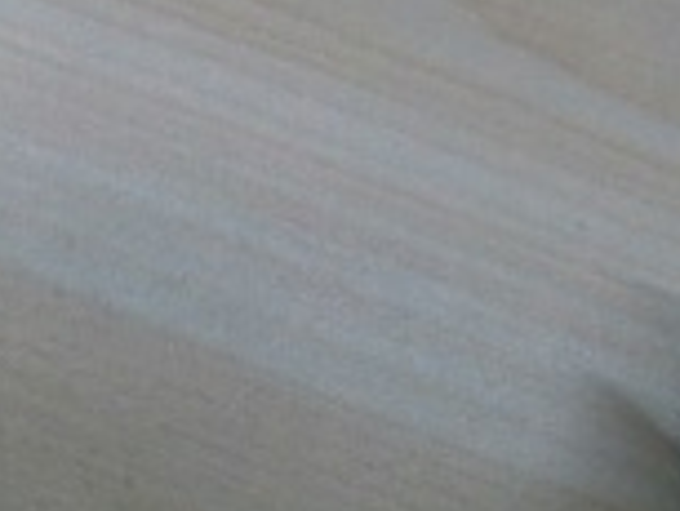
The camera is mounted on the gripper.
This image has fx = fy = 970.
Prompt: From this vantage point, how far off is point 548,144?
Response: approximately 4.8 inches

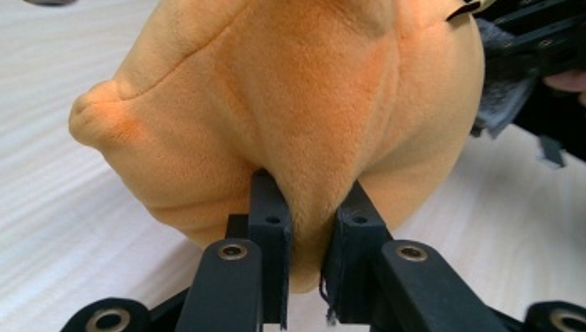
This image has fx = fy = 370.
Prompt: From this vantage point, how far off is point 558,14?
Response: approximately 9.7 inches

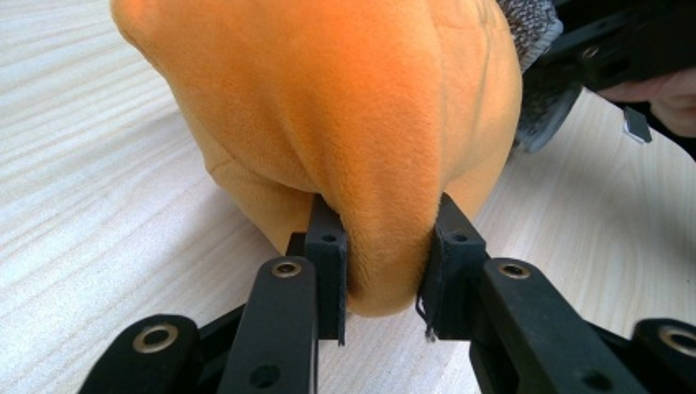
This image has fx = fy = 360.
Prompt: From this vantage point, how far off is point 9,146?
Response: approximately 5.7 inches

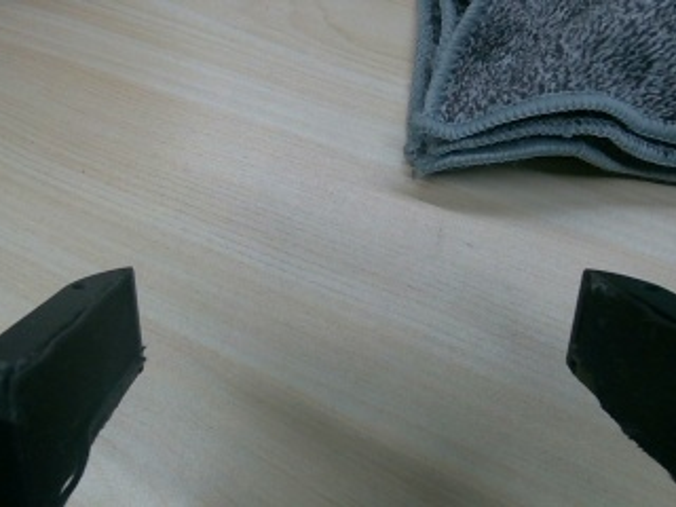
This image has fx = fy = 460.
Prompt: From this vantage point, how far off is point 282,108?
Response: approximately 6.8 inches

